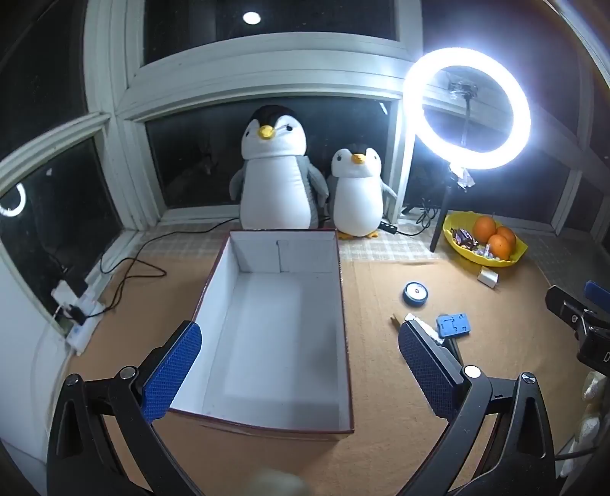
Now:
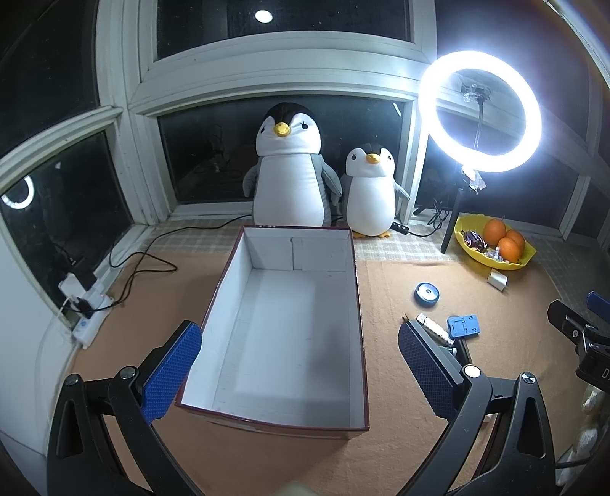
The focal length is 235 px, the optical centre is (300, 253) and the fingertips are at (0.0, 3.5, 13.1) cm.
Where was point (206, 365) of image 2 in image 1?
[195, 370]
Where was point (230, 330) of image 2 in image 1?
[217, 335]
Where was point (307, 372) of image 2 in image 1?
[294, 374]
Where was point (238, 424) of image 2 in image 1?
[229, 427]
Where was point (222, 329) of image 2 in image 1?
[210, 333]
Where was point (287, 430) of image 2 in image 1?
[277, 433]
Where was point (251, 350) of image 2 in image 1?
[239, 354]
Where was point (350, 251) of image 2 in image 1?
[335, 252]
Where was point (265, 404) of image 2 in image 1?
[254, 408]
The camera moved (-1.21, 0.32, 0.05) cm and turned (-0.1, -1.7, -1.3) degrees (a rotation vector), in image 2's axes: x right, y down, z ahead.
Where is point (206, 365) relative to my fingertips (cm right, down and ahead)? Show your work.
Match in image 1: (195, 370)
Lens distortion: too large to triangulate
Depth by eye ≈ 25.1 cm
Right of the camera ≈ -11.7 cm
Down from the camera ≈ 13.9 cm
From the fingertips = (right, down, depth) - fingertips = (-11.7, 13.9, 25.1) - (0.0, 3.5, 13.1) = (-11.7, 10.4, 12.0) cm
Would closing now pinch that exact spot? no
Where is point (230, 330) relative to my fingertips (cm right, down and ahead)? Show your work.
Match in image 1: (217, 335)
Lens distortion: small
With the camera's turn undone = (217, 335) rotated by (0.1, 1.7, 1.3) degrees = (223, 332)
Disparity in x = 223 - 230 = -7 px, too small to triangulate
Depth by eye ≈ 34.5 cm
Right of the camera ≈ -11.2 cm
Down from the camera ≈ 12.2 cm
From the fingertips = (right, down, depth) - fingertips = (-11.2, 12.2, 34.5) - (0.0, 3.5, 13.1) = (-11.2, 8.7, 21.4) cm
Would closing now pinch that exact spot? no
